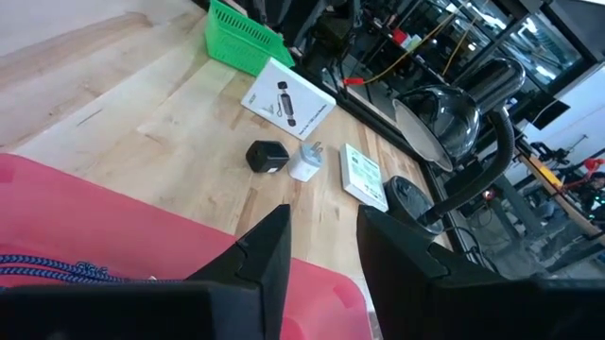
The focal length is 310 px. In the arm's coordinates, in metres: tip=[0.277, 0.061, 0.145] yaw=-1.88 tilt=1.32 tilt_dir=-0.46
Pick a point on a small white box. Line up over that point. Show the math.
Small white box: at (362, 178)
Spot straight below the gripper: below the picture
Offset right in the picture ~ 0.196 m
Offset up in the picture ~ 0.307 m
Picture right, in the arm's axes = (cos(yaw), sin(yaw)) = (cos(-1.88), sin(-1.88)) = (-0.304, -0.953)
Picture up, in the arm's axes = (-sin(yaw), cos(yaw)) = (0.953, -0.304)
Move = offset right * picture right + offset up * picture up = 0.196 * (-0.304, -0.953) + 0.307 * (0.953, -0.304) = (0.233, -0.280) m
Goal = tip + move = (0.277, 0.061) + (0.233, -0.280) = (0.510, -0.219) m
Length of the move = sqrt(0.233**2 + (-0.280)**2) = 0.364 m
Already lined up (within 0.02 m)? 0.364 >= 0.02, so no
